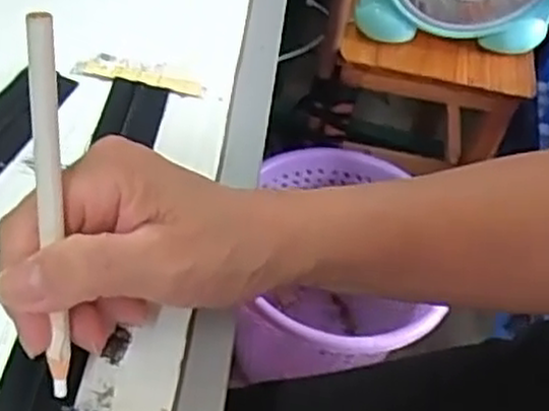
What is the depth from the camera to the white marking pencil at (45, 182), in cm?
27.8
